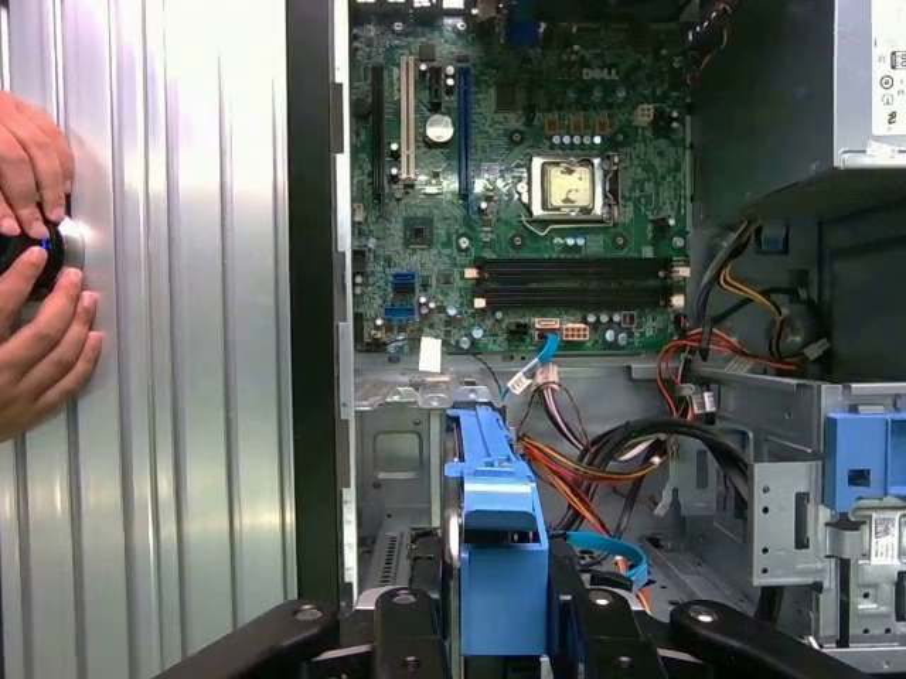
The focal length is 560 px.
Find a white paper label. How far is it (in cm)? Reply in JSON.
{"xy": [885, 541], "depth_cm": 26.9}
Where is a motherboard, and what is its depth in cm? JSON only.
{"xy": [520, 149], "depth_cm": 39.9}
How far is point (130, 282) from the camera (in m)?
0.413
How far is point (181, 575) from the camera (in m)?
0.423
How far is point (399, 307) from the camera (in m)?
0.397
